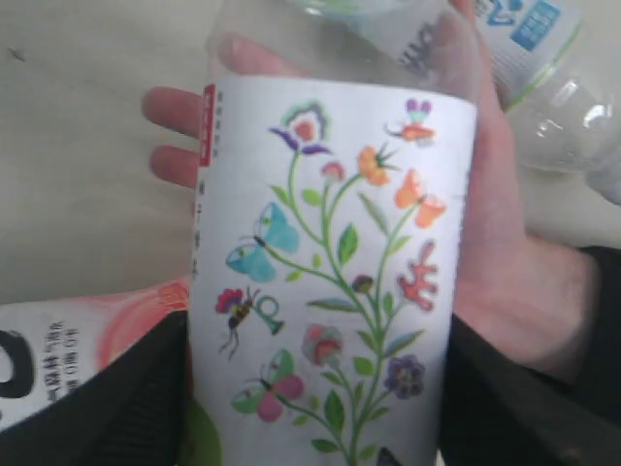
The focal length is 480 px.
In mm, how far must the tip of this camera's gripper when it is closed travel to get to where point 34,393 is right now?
142

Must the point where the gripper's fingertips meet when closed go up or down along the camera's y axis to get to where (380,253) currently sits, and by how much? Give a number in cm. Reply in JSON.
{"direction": "up", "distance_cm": 2.7}

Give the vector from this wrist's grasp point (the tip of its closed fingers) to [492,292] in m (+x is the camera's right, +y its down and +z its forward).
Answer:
(0.073, -0.002, 0.076)

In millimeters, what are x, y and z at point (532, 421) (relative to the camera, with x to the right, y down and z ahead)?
(33, 31, 72)

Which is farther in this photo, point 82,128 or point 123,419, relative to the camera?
point 82,128

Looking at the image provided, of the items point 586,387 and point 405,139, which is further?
point 586,387

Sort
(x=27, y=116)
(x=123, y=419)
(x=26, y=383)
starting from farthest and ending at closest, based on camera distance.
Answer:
(x=27, y=116) → (x=26, y=383) → (x=123, y=419)

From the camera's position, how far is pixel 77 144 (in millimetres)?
257

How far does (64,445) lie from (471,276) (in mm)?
161

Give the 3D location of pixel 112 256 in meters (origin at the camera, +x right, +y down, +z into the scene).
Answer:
(-0.106, 0.023, 0.260)

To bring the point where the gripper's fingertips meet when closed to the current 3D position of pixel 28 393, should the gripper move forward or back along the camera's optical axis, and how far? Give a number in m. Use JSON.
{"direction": "forward", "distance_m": 0.076}

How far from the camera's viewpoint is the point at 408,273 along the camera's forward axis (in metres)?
0.09

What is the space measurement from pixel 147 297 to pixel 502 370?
168mm

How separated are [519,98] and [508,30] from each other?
1.12 inches

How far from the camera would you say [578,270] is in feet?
0.69

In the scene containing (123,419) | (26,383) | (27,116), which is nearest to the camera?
(123,419)

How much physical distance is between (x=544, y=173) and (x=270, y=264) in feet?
0.77

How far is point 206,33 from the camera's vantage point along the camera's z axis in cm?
25.9

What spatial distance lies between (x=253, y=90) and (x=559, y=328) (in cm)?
18.0

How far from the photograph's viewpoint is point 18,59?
0.25m

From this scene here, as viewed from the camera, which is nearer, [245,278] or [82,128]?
[245,278]

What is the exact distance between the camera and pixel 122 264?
0.26m

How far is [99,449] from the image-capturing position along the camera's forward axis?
0.07m

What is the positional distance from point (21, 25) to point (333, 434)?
10.52 inches

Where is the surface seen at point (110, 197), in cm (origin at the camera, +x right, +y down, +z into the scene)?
(-10.7, -0.9, 25.8)

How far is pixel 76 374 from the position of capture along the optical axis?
0.20 metres

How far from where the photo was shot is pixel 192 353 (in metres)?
0.10
